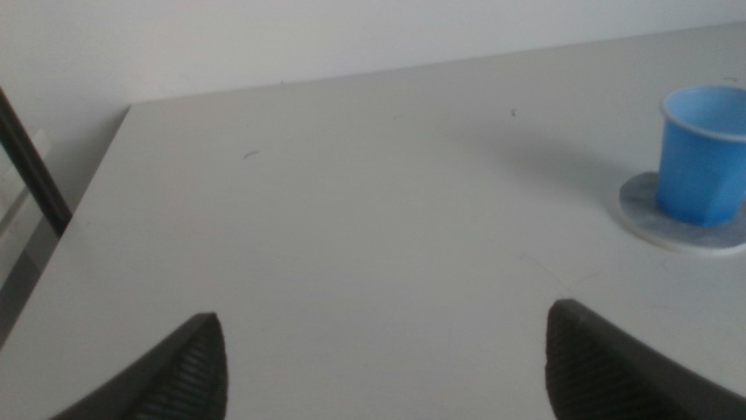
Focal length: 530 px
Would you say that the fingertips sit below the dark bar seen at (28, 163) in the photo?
Yes.
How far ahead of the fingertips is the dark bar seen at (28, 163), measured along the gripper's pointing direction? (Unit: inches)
Looks like 12.6 inches.
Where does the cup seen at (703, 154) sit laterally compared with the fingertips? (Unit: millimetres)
203 millimetres right, more or less.
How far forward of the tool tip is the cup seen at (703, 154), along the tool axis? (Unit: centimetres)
22.1 centimetres more.
